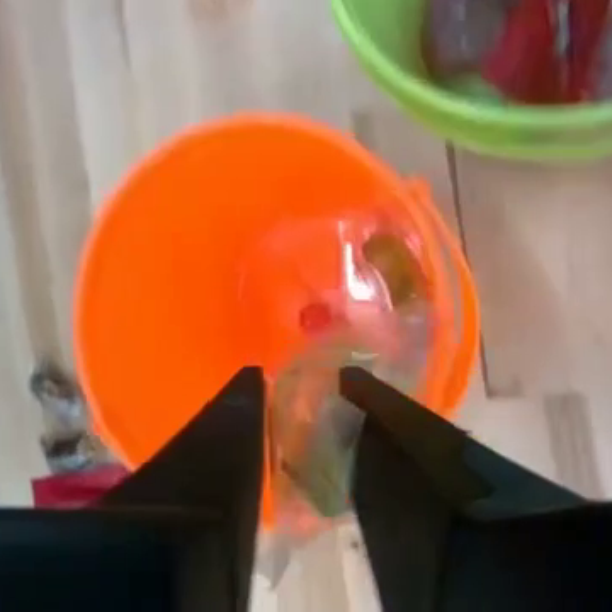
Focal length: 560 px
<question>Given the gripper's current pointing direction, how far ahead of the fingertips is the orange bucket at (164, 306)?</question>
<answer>About 14.7 cm, forward only.</answer>
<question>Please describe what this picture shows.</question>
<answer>Dark gripper fingers hold a clear, crinkly-looking item over an orange bucket, with a green container holding red items at the upper right and a few small items at the lower left.</answer>
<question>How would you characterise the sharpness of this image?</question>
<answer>The image is noticeably blurry, with few crisp details.</answer>
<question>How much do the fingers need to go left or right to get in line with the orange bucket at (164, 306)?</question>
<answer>Maybe 5.7 cm left.</answer>
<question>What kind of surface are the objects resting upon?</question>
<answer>They rest on a pale surface with a wood-plank appearance.</answer>
